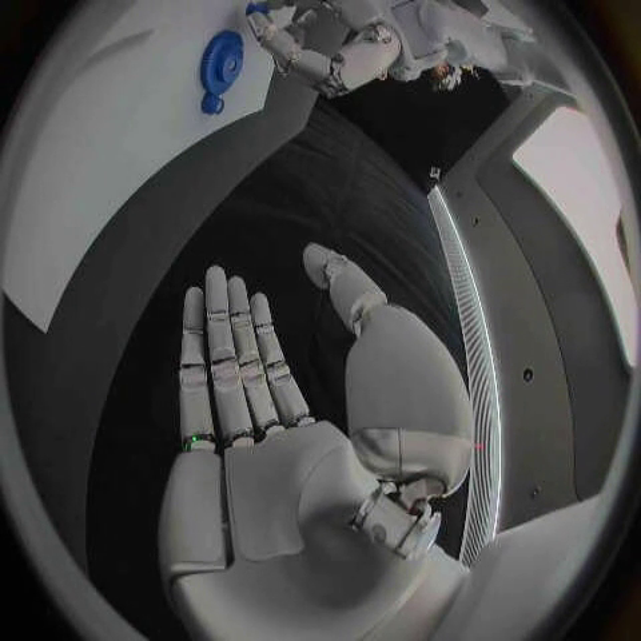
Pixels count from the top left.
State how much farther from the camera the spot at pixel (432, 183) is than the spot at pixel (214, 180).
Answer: 2.15 m
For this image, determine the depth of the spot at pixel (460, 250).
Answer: 1.76 m
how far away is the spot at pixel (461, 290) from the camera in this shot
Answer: 1.60 m
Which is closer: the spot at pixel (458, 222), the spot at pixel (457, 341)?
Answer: the spot at pixel (457, 341)
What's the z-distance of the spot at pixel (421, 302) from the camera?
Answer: 1.14 m
